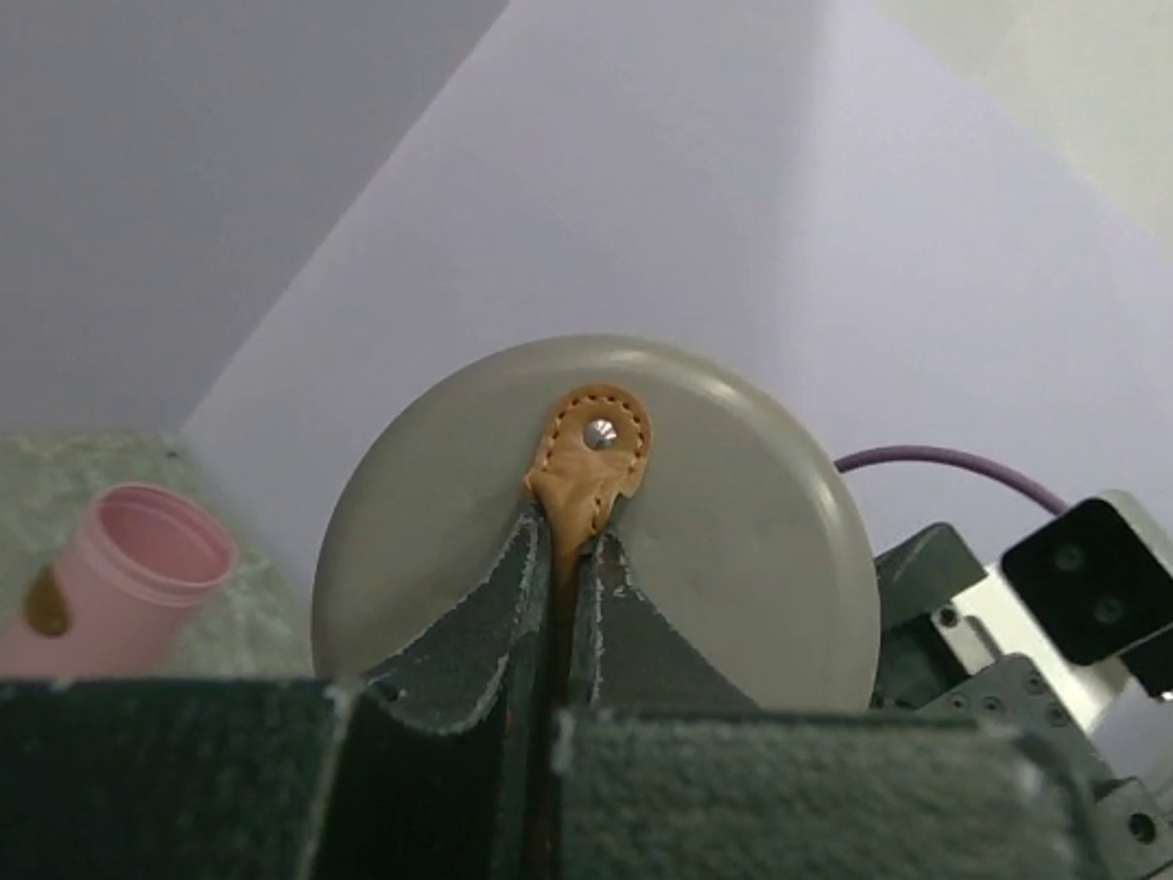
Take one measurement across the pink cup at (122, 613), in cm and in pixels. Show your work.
Real size ~ 10.0 cm
Edge pixels: (55, 564), (171, 649)
Apparent size = sqrt((171 - 55)**2 + (649 - 564)**2) = 144 px
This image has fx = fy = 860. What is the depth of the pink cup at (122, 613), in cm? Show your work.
Distance = focal length * real size / apparent size = 860 * 10.0 / 144 = 59.7 cm
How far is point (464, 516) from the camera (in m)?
0.154
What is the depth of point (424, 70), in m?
0.919
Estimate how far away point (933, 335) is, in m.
0.865
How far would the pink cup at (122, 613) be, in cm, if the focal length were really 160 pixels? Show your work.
Distance = focal length * real size / apparent size = 160 * 10.0 / 144 = 11.1 cm
